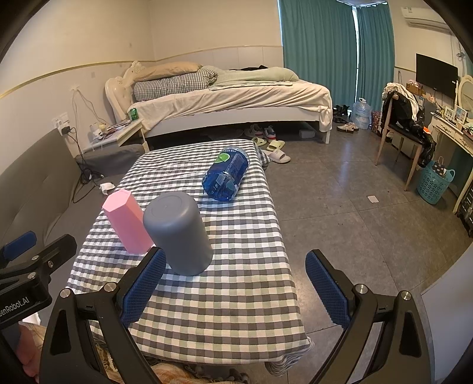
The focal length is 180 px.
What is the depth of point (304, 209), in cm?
103.8
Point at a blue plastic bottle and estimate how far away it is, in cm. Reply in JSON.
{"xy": [220, 183], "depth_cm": 33.2}
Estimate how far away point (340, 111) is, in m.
2.738
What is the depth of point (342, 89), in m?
2.677
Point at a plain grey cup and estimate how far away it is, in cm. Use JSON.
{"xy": [173, 223], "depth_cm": 18.6}
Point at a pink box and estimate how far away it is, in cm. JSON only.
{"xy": [124, 212], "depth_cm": 22.8}
